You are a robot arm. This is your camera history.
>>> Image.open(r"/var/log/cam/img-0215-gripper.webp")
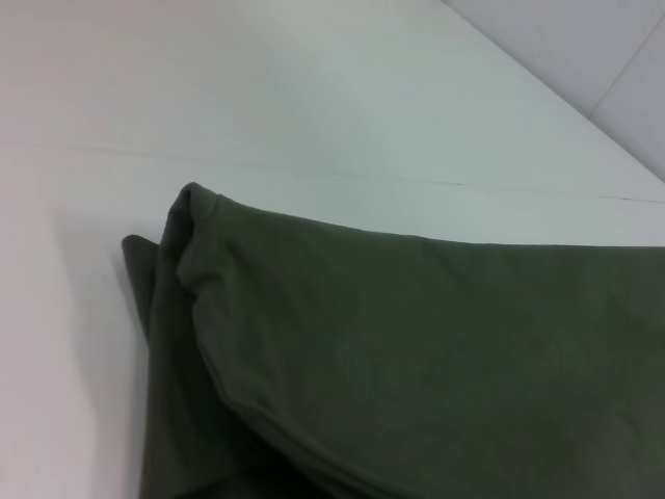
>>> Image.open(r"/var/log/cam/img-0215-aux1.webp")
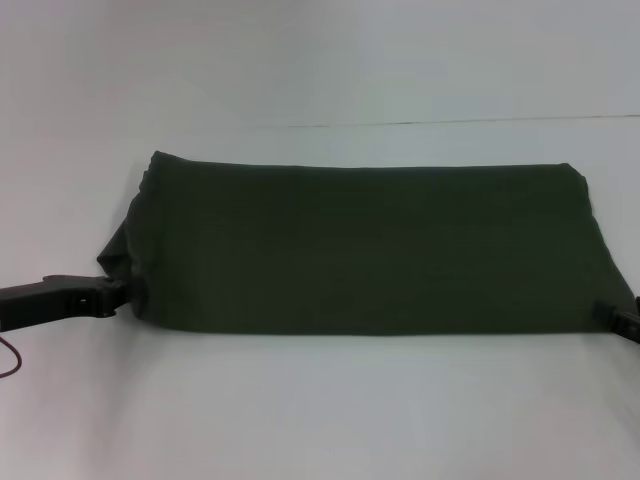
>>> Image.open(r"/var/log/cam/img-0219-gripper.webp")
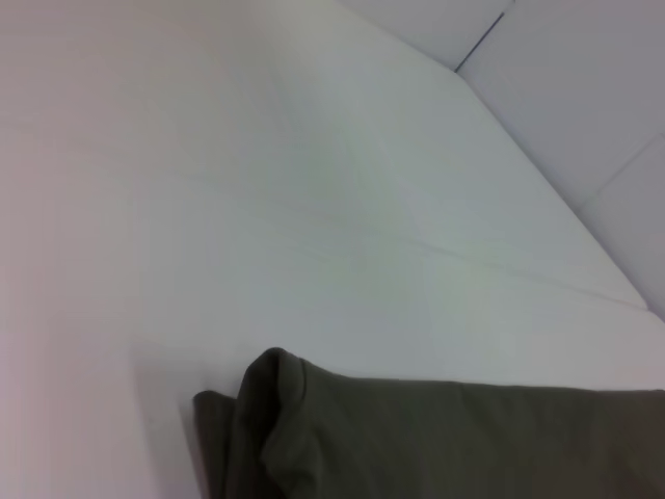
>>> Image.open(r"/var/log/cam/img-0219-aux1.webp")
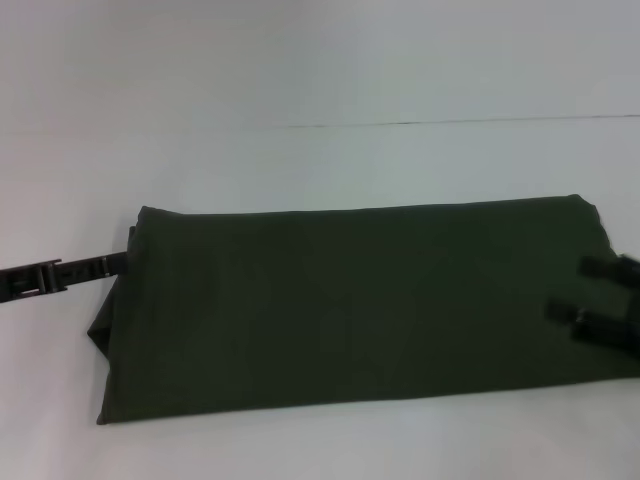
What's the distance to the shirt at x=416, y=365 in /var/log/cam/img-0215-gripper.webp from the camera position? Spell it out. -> Thirty-three centimetres
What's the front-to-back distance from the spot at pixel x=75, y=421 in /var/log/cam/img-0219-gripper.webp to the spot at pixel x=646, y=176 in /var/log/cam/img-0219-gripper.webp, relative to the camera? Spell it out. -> Seventy centimetres
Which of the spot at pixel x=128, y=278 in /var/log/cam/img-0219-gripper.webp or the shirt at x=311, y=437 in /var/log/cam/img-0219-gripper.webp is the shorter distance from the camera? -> The shirt at x=311, y=437 in /var/log/cam/img-0219-gripper.webp
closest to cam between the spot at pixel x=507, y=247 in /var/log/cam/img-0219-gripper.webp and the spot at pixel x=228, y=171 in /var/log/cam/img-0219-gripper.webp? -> The spot at pixel x=228, y=171 in /var/log/cam/img-0219-gripper.webp
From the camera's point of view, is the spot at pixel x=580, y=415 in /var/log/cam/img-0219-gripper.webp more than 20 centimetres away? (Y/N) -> Y
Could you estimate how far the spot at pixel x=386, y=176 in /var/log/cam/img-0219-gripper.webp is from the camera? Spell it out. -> Sixty-three centimetres
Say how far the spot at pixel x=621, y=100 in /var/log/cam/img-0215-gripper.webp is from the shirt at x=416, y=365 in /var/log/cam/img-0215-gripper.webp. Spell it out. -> Seventy-five centimetres
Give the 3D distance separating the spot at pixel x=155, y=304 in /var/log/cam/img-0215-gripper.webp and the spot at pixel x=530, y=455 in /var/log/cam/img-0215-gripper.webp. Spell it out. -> Nineteen centimetres
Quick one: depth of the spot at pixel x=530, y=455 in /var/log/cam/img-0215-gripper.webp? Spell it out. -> Thirty-one centimetres
